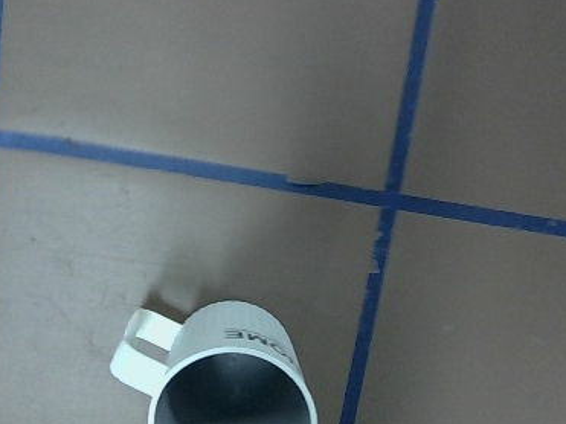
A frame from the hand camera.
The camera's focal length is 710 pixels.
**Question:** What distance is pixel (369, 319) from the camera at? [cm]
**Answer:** Pixel (369, 319) sits 38.9 cm from the camera.

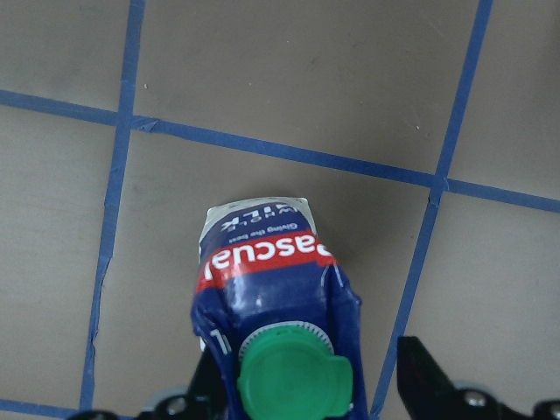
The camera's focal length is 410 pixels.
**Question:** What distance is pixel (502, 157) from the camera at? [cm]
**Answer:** Pixel (502, 157) sits 31.3 cm from the camera.

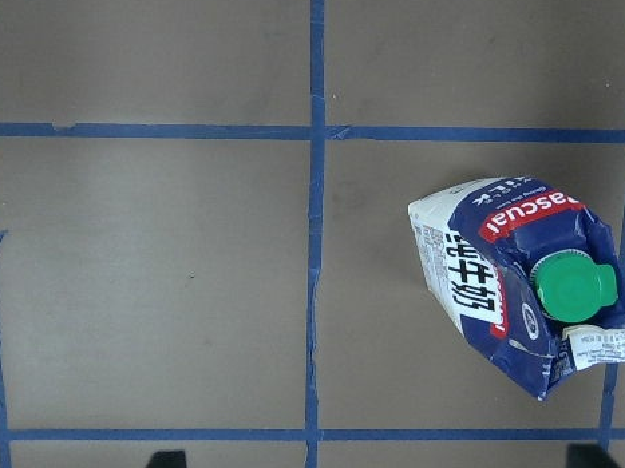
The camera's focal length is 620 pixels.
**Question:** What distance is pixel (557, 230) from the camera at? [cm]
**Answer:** Pixel (557, 230) sits 29.2 cm from the camera.

